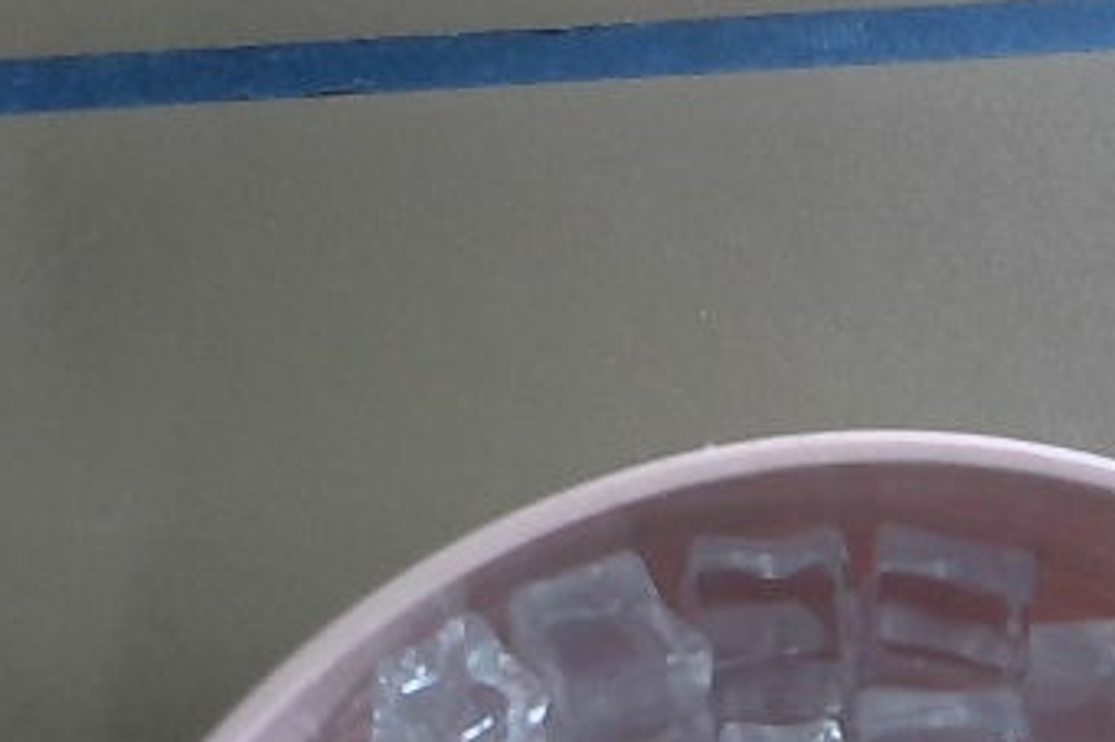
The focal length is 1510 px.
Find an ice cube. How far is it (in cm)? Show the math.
Pixel: (770, 599)
Opposite edges: (764, 540), (775, 719)
Apparent size = sqrt((775 - 764)**2 + (719 - 540)**2) = 179 px
True size ~ 2.6 cm
Distance = focal length * true size / apparent size = 1510 * 2.6 / 179 = 21.9 cm
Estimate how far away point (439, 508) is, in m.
0.27
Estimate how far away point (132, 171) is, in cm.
27.1
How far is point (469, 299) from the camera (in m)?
0.27
